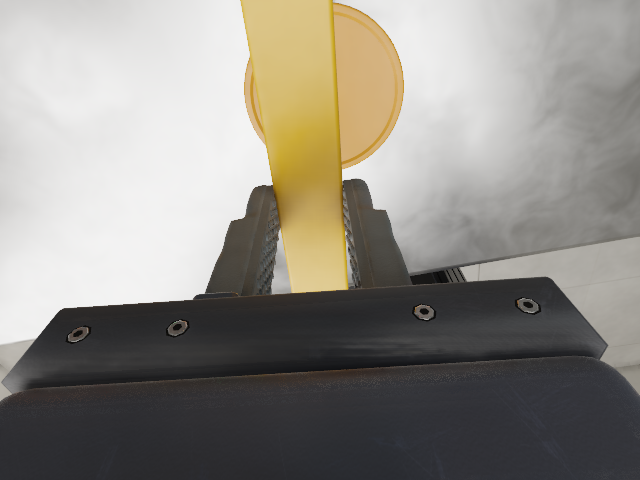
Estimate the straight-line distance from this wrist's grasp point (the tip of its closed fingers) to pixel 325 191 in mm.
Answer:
14

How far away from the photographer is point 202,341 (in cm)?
6.9

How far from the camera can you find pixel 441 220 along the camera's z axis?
399mm

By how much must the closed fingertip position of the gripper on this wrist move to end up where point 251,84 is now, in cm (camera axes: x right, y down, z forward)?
(-4.8, -10.1, 10.5)

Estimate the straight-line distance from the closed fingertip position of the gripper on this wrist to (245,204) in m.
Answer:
0.23

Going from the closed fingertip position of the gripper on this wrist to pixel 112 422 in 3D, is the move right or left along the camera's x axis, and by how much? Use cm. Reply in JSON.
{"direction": "left", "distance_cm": 2.8}

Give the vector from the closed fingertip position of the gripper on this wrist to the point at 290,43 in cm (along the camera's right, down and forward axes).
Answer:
(-0.6, -4.9, -4.3)

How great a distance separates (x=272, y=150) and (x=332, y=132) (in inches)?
0.98

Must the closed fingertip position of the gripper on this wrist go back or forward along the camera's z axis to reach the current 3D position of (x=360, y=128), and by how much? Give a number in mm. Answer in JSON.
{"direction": "forward", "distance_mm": 127}

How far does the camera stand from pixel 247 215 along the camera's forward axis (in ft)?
0.45

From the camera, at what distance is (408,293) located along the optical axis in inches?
2.99

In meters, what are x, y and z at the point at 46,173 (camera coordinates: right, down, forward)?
(-0.278, -0.068, 0.357)

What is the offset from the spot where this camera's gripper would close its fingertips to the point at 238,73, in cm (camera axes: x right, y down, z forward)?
(-6.7, -12.8, 14.6)

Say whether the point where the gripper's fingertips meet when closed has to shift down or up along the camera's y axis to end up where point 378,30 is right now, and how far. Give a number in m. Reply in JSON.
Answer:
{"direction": "up", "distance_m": 0.130}

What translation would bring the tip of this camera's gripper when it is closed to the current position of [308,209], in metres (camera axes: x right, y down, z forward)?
(-0.001, 0.004, -0.007)

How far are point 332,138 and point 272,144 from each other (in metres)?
0.02

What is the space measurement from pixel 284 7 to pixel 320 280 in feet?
0.38

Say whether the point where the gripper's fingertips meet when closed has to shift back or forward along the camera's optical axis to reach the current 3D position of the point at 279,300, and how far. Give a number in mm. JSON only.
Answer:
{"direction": "back", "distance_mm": 86}

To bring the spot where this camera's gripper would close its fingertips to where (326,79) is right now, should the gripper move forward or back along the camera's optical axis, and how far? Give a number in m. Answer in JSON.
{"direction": "back", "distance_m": 0.037}

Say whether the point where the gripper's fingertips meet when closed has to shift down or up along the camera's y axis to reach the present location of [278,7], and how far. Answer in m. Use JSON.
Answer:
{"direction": "up", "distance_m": 0.057}
